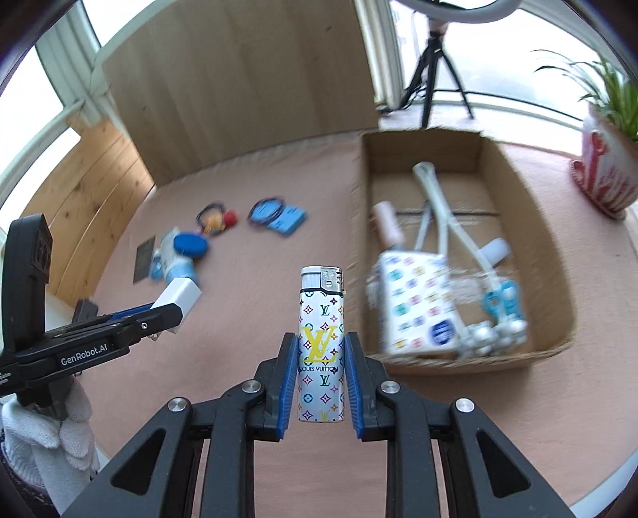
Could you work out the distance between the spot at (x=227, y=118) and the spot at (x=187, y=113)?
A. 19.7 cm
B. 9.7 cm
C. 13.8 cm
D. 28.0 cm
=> B. 9.7 cm
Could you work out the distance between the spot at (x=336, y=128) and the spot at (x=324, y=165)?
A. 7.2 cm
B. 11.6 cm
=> B. 11.6 cm
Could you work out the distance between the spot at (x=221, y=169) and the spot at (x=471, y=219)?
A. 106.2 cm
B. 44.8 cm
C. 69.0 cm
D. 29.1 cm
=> B. 44.8 cm
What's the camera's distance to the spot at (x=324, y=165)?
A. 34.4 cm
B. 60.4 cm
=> A. 34.4 cm
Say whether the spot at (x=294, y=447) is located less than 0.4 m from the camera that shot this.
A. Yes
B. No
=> A. Yes
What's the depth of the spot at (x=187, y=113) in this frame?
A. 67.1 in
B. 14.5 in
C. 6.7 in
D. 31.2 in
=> B. 14.5 in
